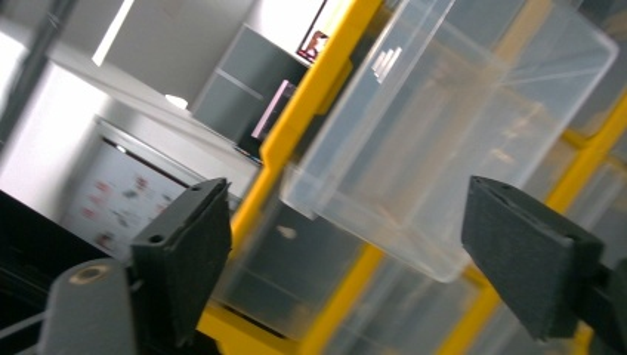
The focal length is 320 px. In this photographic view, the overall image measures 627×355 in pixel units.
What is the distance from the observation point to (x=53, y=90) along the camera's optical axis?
1358 mm

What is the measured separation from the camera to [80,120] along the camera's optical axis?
4.515ft

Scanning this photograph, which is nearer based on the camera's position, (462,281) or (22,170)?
(462,281)

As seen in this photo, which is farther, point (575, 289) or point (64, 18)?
point (64, 18)

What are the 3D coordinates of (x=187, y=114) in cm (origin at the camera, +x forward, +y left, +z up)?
(202.7, 80.4, 40.1)

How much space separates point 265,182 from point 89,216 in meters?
1.562

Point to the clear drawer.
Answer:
[444,133]

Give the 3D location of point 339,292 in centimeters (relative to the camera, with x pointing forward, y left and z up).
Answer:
(23.8, -1.9, -8.5)

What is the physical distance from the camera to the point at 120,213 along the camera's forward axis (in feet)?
4.680

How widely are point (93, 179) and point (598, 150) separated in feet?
5.463

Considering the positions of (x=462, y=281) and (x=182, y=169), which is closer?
(x=462, y=281)

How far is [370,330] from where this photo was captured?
247 millimetres

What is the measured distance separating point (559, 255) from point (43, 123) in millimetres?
1806

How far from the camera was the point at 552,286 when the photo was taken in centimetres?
6.4

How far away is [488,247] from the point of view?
8.7 centimetres

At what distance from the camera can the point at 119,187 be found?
1412 mm

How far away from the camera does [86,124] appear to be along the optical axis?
1379mm

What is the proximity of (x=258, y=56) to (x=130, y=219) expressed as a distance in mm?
1147
